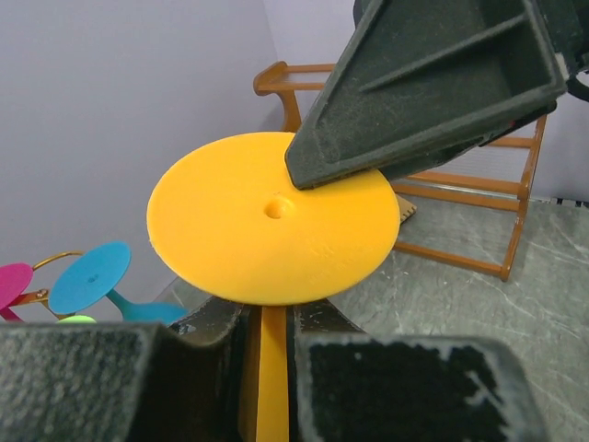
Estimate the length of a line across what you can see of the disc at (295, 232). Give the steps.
Actual size: about 6.8 cm
Endpoints: (164, 175), (375, 268)
Size in pixels = sqrt((375 - 164)^2 + (268 - 175)^2) = 231 px
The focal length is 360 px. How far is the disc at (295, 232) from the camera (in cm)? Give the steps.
Depth = focal length * actual size / size in pixels = 360 * 6.8 / 231 = 10.6 cm
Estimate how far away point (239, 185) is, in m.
0.114
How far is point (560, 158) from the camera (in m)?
0.671
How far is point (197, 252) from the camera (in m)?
0.091
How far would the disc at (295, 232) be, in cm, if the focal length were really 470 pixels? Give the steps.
Depth = focal length * actual size / size in pixels = 470 * 6.8 / 231 = 13.8 cm
